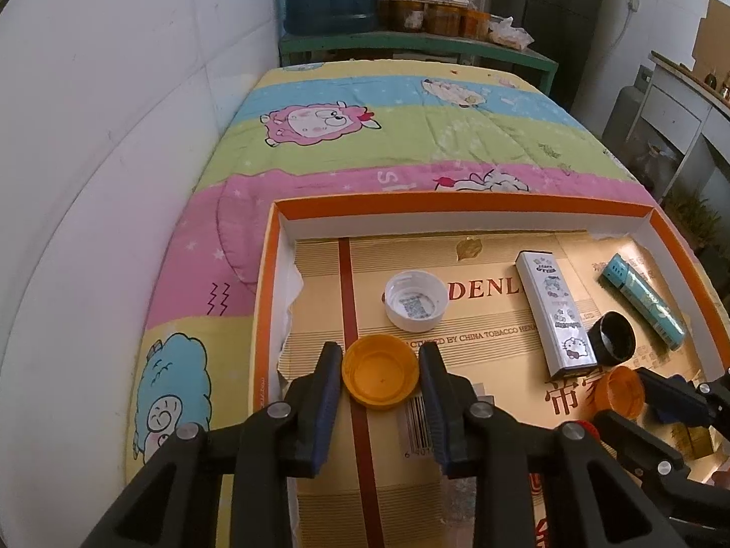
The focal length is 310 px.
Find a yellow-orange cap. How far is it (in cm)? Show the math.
Position in the image: (379, 365)
Edge pixels: (353, 343), (406, 397)
Apparent span = √((406 - 353)² + (397 - 343)²) = 76 px
Actual span ≈ 3.1 cm
Depth = focal length × actual span / apparent span = 310 × 3.1 / 76 = 12.6 cm
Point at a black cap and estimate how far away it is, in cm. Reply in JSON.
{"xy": [611, 336], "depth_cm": 13.5}
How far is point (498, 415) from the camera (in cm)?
7.6
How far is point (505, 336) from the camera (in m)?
0.145
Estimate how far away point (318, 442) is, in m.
0.072
